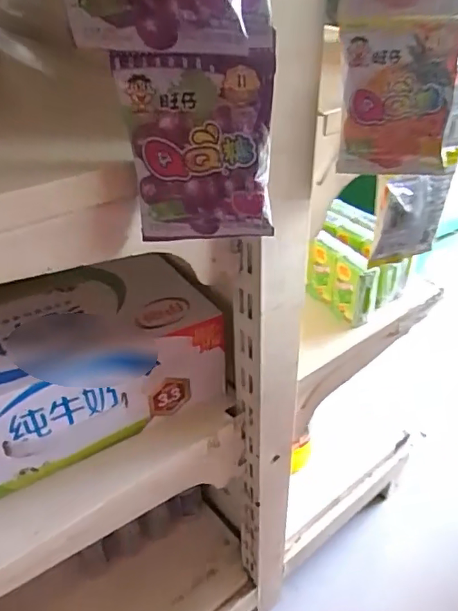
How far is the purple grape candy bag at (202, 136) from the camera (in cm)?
31.8
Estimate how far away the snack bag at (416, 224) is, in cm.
53.0
